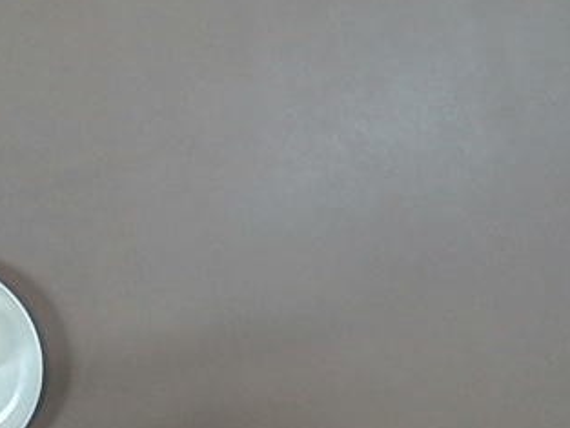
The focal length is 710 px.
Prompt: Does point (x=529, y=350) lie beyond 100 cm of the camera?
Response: no

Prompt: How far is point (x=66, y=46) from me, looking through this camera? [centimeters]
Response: 65.0 cm

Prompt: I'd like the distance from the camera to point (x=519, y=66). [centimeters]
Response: 65.0 cm

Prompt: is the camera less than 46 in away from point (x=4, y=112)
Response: yes

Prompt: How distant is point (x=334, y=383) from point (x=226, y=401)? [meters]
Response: 0.102 m

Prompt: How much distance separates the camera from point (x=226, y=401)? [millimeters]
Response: 650 mm

